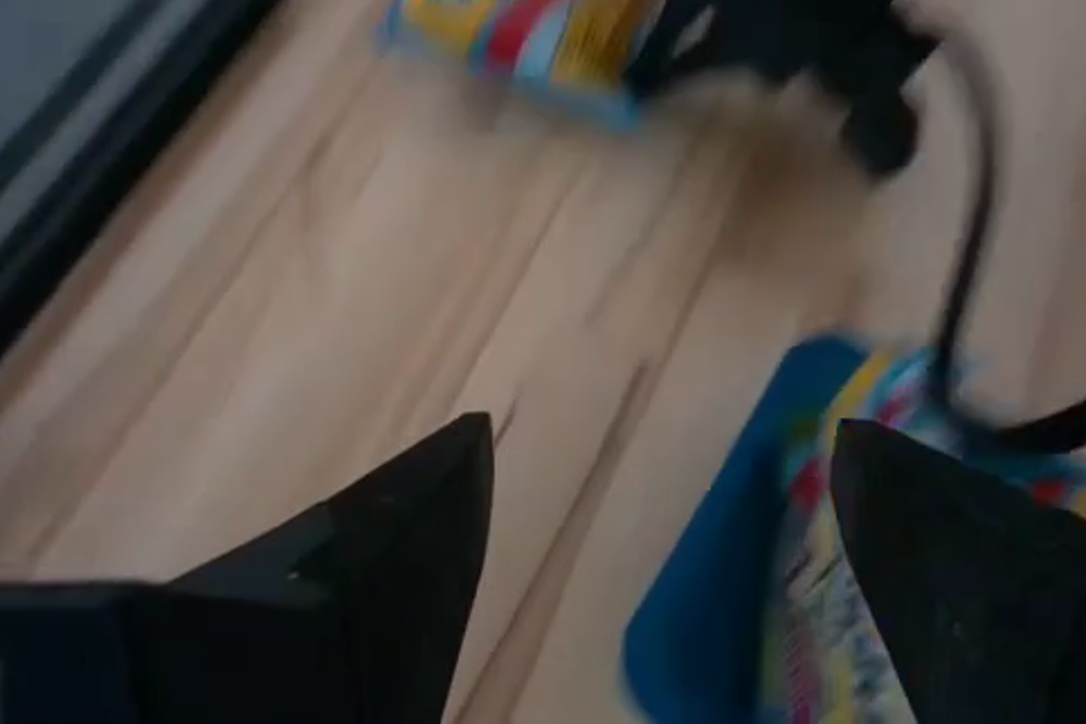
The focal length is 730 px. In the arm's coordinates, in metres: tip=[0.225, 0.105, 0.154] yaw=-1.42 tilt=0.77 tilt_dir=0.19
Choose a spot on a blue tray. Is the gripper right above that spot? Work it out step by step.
Blue tray: pixel (704, 556)
Where the gripper would land: (657, 568)
Error right in the picture: about 0.018 m
Error up in the picture: about 0.004 m
Picture right, in the arm's axes = (cos(yaw), sin(yaw)) = (cos(-1.42), sin(-1.42)) = (0.150, -0.989)
Picture up, in the arm's axes = (-sin(yaw), cos(yaw)) = (0.989, 0.150)
Move = error right * picture right + error up * picture up = 0.018 * (0.150, -0.989) + 0.004 * (0.989, 0.150) = (0.007, -0.017) m
New position = tip + move = (0.225, 0.105) + (0.007, -0.017) = (0.232, 0.088) m
Distance to move = sqrt(0.007^2 + (-0.017)^2) = 0.018 m
Lined up (within 0.02 m)? 0.018 < 0.02, so yes
